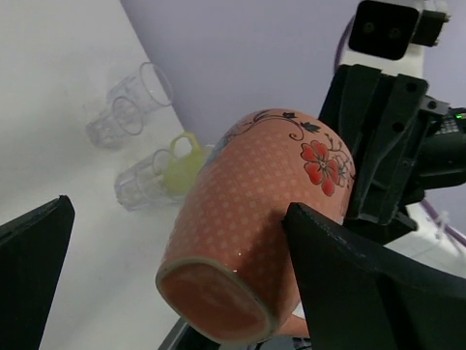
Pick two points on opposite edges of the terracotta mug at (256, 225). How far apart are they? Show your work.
Actual size: about 11.7 cm
Endpoints: (221, 342), (291, 111)
Apparent size = sqrt((291 - 221)^2 + (342 - 111)^2) = 241 px
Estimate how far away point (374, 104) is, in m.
0.251
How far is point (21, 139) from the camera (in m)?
0.486
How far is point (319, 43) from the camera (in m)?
0.728
